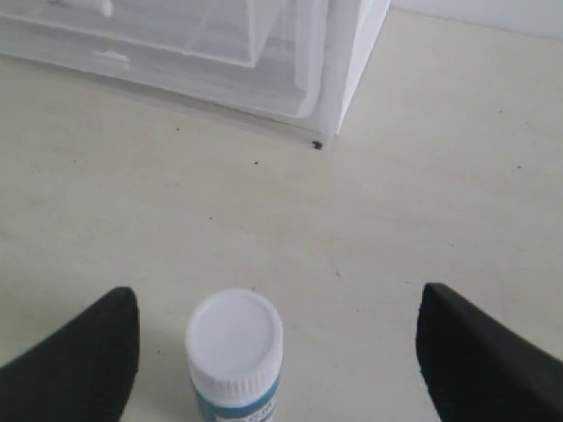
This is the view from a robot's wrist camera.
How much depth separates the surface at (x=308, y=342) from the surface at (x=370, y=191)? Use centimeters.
About 7.7 centimetres.
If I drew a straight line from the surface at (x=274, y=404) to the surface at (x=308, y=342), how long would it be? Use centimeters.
Approximately 4.3 centimetres.
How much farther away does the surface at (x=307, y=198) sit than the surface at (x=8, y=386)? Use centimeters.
Approximately 24.7 centimetres.
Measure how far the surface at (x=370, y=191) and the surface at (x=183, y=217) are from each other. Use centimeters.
That's roughly 13.0 centimetres.
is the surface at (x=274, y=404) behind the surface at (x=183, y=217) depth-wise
No.
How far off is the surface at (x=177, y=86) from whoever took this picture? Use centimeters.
I'd estimate 37.3 centimetres.
